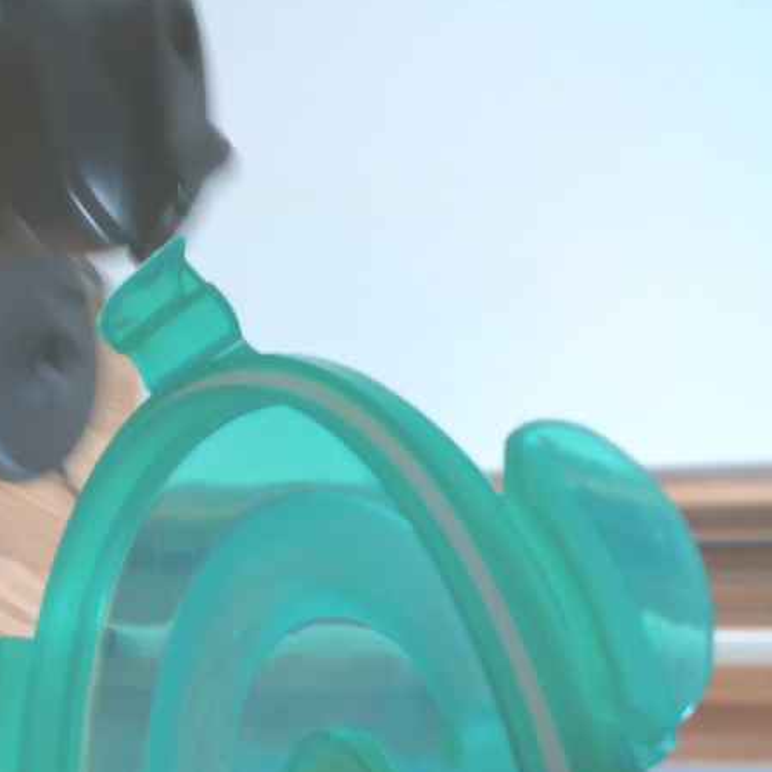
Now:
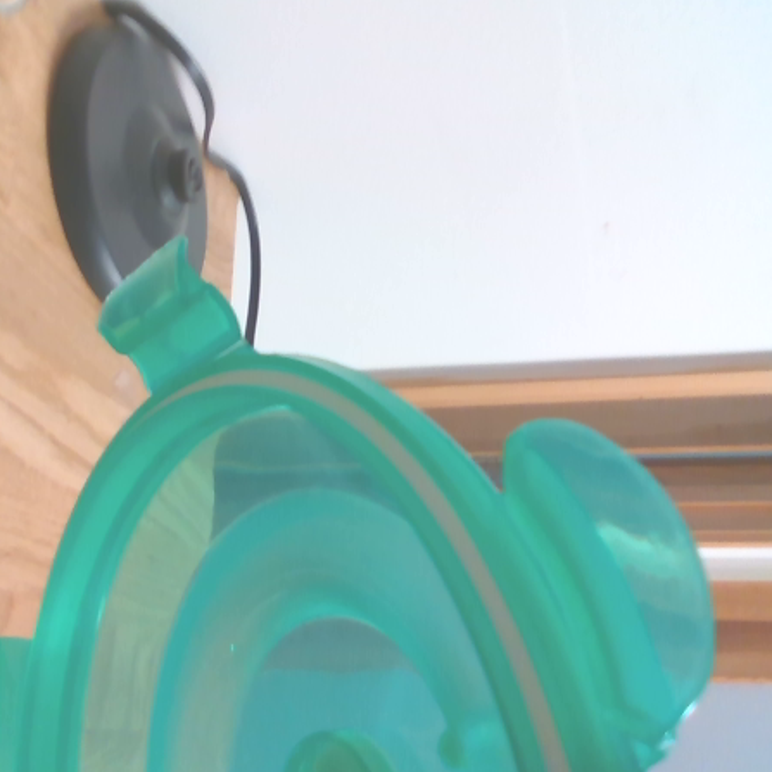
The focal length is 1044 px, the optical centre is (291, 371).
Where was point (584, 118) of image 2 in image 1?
[447, 291]
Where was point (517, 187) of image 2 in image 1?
[402, 342]
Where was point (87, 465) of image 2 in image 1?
out of view
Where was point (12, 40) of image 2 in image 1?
out of view
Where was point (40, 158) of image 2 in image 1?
out of view
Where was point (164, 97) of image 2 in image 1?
[55, 280]
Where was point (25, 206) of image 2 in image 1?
out of view
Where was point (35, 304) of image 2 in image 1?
out of view
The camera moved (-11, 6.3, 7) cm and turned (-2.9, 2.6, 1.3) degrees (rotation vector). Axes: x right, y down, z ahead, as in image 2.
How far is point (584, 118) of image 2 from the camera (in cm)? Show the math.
Same point in image 1: (447, 291)
Lens distortion: small
Corrected for the turn = (447, 291) rotated by (2.9, -2.6, -1.3) degrees = (397, 235)
Parallax in x = 397 - 584 = -187 px
Pixels from centre = 397 - 291 = 106 px
Depth = (focal length * move right - pixels from centre * move ahead) / parallax = (1044 * (-11) - 106 * 7) / (-187) = (-11484 - 742) / (-187) = -12226 / (-187) = 65.4 cm
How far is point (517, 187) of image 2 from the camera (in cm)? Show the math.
Same point in image 1: (402, 342)
Lens distortion: small
Corrected for the turn = (402, 342) rotated by (2.9, -2.6, -1.3) degrees = (353, 287)
Parallax in x = 353 - 517 = -164 px
Pixels from centre = 353 - 291 = 62 px
Depth = (focal length * move right - pixels from centre * move ahead) / parallax = (1044 * (-11) - 62 * 7) / (-164) = (-11484 - 434) / (-164) = -11918 / (-164) = 72.7 cm
